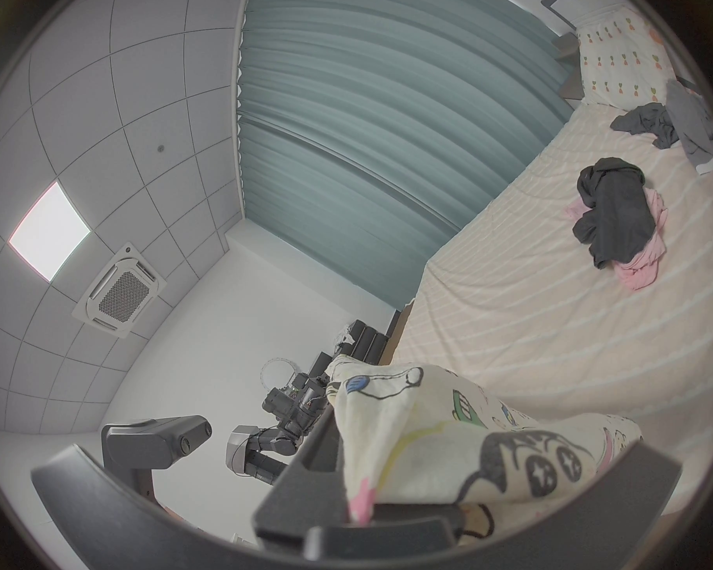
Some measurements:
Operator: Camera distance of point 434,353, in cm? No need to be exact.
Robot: 87 cm
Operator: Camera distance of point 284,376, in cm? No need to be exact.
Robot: 248 cm
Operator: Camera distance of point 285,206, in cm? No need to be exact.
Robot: 241 cm
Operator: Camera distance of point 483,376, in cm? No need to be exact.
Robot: 53 cm
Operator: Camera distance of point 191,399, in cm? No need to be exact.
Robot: 198 cm
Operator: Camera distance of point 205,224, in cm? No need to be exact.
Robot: 223 cm
